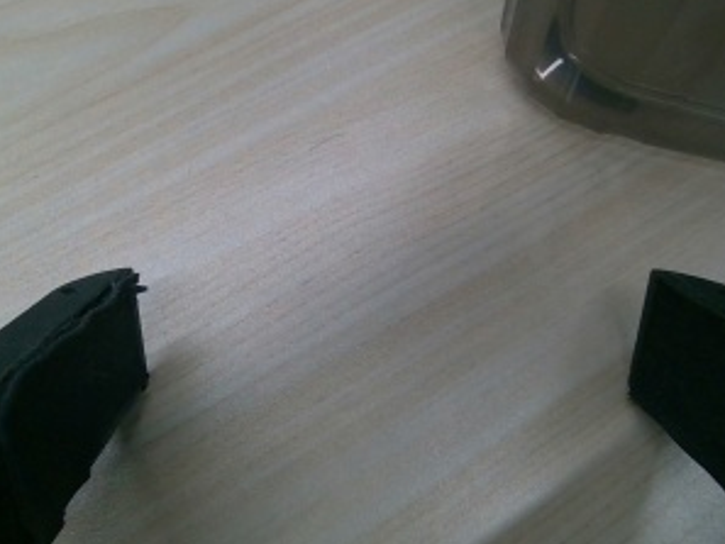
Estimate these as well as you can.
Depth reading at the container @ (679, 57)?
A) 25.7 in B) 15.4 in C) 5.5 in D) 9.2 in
C
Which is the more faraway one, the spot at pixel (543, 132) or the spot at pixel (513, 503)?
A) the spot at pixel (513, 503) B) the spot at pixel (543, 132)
B
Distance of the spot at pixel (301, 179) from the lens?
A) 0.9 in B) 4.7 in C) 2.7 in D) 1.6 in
B
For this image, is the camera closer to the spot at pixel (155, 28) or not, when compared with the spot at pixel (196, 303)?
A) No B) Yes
A
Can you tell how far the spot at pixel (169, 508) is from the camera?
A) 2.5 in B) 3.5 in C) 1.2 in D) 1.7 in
B
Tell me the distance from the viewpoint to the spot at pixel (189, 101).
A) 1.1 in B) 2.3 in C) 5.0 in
C
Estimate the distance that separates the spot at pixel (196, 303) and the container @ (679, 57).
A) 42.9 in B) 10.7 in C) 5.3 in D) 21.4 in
C
